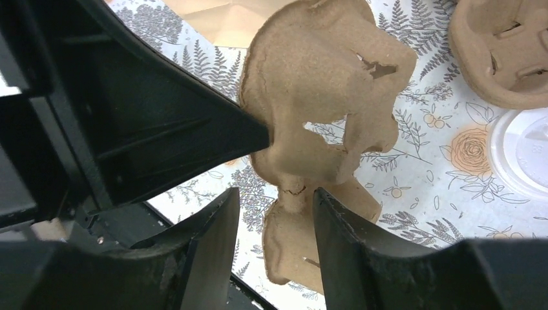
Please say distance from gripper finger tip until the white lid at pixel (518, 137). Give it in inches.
The gap from the gripper tips to the white lid at pixel (518, 137) is around 8.5 inches.
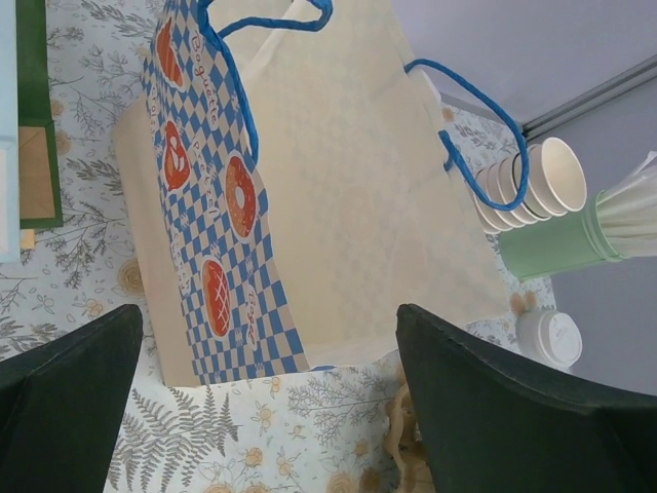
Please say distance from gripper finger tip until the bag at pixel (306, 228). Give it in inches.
The gap from the gripper tips to the bag at pixel (306, 228) is around 12.3 inches.
